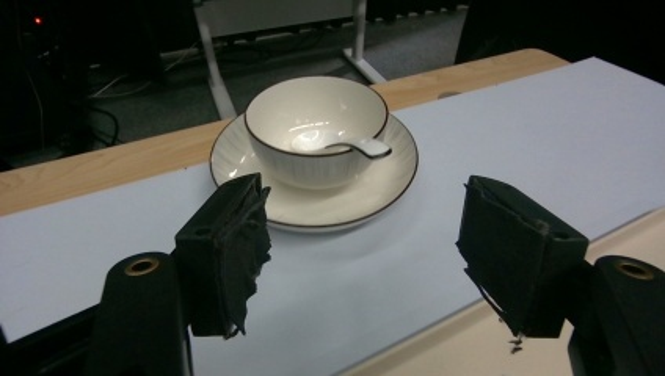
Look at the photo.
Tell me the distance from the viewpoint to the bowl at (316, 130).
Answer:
0.321 m
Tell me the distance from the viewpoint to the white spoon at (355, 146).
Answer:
0.222 m
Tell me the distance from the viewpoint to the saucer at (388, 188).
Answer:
0.287 m
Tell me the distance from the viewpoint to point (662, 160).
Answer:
0.343 m
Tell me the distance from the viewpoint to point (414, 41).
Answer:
2.052 m
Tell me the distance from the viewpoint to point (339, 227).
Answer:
0.246 m
